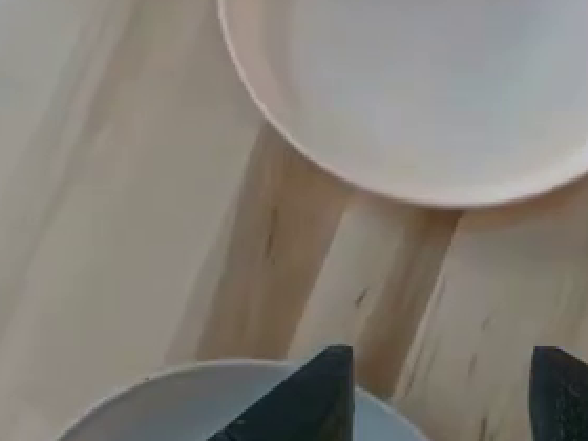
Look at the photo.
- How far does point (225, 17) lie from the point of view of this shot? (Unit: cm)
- 27.6cm
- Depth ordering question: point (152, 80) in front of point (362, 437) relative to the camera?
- no
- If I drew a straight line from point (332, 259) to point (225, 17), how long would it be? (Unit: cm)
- 10.3cm
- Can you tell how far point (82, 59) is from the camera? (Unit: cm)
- 30.4cm
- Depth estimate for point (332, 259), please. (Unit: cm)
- 27.1cm
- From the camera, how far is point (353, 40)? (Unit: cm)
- 28.5cm
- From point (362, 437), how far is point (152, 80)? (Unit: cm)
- 16.9cm
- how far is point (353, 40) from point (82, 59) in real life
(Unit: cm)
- 11.4cm
